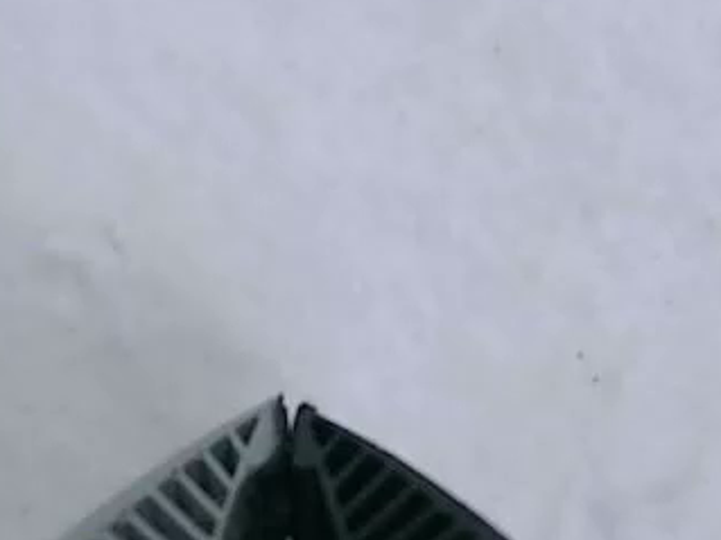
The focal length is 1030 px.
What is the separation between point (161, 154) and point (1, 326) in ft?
0.102

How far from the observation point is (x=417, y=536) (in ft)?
0.344

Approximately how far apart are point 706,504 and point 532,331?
30 millimetres

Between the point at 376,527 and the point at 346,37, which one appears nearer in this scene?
the point at 376,527

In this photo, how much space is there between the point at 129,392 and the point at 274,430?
22 millimetres

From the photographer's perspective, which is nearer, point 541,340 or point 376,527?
point 376,527

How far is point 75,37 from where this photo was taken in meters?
0.130

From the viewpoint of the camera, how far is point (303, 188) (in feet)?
0.424

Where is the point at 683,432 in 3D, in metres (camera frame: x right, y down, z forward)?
(0.040, 0.020, 0.129)

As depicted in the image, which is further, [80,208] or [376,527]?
[80,208]

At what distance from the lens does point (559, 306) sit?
0.129 metres

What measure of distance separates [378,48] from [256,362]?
0.043m

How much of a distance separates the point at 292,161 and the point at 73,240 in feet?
0.100

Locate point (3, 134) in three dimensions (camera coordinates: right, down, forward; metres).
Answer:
(-0.046, -0.018, 0.131)

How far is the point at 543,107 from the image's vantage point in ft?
0.415

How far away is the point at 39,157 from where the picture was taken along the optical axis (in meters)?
0.131

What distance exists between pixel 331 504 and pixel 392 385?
26mm

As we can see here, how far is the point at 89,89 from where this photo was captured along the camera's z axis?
0.427 ft

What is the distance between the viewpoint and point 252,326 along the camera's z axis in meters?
0.131

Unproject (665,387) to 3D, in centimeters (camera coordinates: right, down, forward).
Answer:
(3.8, 1.4, 12.9)

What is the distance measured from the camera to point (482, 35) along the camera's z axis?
0.414ft
